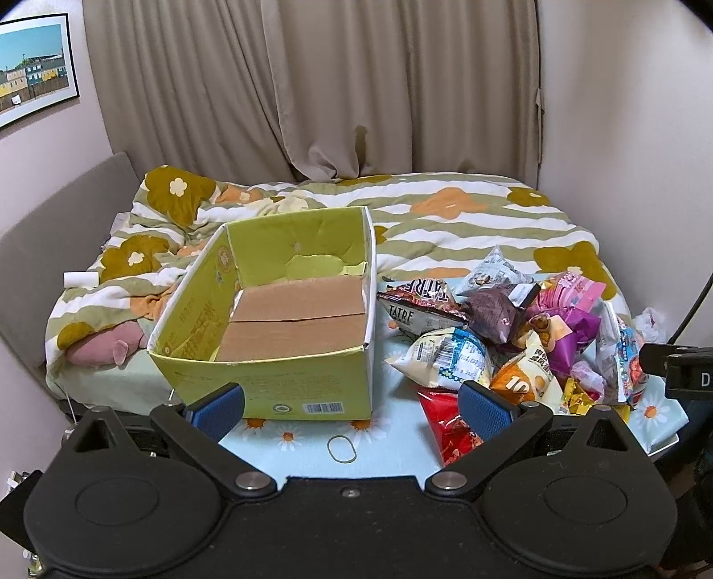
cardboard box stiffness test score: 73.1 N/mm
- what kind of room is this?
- It looks like a bedroom.
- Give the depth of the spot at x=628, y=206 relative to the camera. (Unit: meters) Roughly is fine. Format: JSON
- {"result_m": 0.77}
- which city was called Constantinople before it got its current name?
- Istanbul
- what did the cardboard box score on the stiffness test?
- The cardboard box scored 73.1 N/mm.
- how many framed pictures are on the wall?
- Just one
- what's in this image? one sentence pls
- A robot gripper in front of a table with an open yellow-green cardboard box and a pile of snack bags, with a bed and curtains behind.
